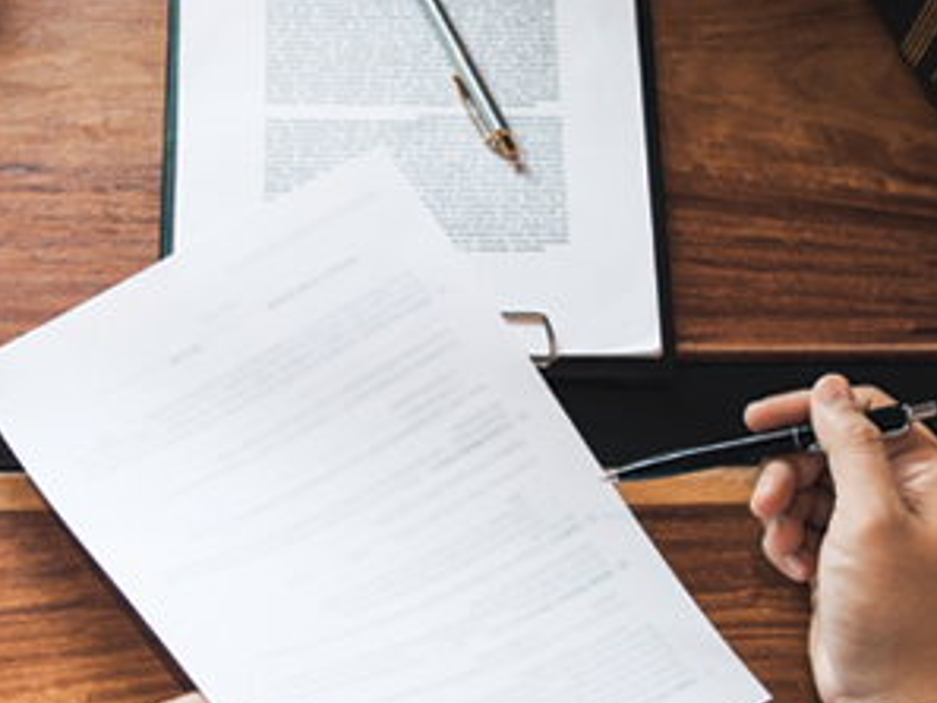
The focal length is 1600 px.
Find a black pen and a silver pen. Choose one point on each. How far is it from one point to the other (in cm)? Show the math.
Black pen: pixel (768, 442), depth ≈ 67.0 cm
Silver pen: pixel (459, 61), depth ≈ 74.1 cm
Offset across the image ≈ 21.2 cm
Depth offset = 74.1 - 67.0 = 7.1 cm
Distance = √(offset across the image² + depth offset²) = √(21.2² + 7.1²) = 22.4 cm
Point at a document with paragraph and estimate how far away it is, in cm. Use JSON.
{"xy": [364, 515], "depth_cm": 66.6}
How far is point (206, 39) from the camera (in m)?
0.748
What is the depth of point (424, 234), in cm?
70.9
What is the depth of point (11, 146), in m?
0.731
